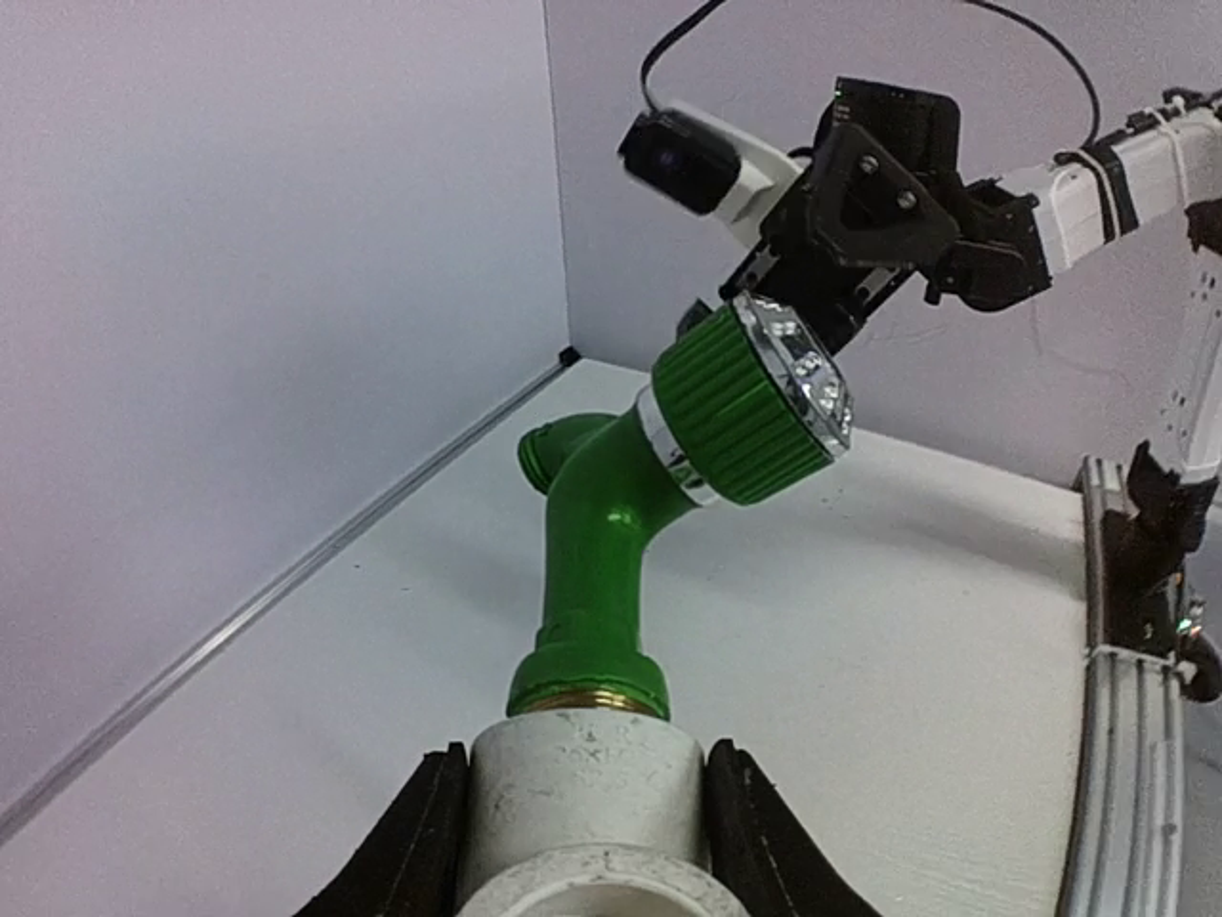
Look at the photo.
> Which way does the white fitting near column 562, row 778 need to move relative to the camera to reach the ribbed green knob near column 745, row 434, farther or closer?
Farther.
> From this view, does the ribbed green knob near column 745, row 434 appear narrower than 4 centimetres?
Yes.
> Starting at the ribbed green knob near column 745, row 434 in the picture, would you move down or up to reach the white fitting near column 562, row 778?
Down.
